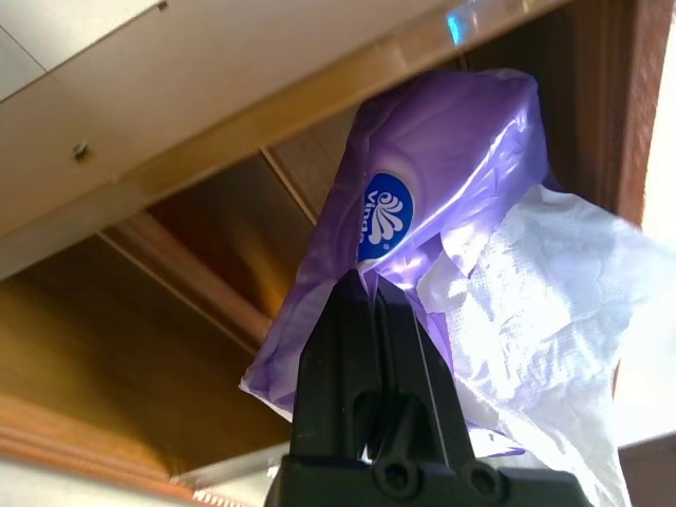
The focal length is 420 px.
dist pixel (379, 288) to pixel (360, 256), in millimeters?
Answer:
10 millimetres
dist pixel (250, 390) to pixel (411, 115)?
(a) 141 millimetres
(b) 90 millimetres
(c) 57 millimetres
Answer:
b
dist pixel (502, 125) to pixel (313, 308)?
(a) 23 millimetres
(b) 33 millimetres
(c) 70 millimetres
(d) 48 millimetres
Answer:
c
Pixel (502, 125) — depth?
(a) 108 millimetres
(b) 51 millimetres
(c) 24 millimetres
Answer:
a
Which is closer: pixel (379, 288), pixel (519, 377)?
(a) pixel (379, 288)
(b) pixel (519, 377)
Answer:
a
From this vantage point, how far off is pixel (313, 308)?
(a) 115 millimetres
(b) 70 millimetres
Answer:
a
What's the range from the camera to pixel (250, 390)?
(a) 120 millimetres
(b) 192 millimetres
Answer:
a
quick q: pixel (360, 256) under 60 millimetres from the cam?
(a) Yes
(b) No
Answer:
b
